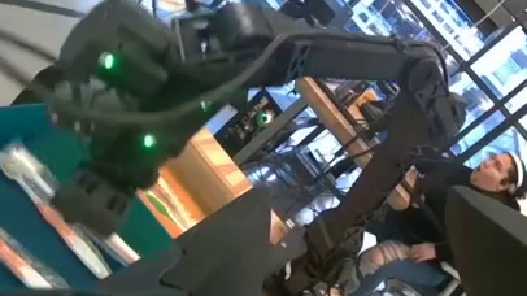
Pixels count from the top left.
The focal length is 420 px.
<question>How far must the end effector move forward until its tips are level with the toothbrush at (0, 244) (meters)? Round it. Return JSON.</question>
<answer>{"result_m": 0.23}</answer>
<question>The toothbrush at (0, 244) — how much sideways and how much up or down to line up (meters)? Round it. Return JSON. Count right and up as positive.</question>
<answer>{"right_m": -0.31, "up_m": -0.17}</answer>
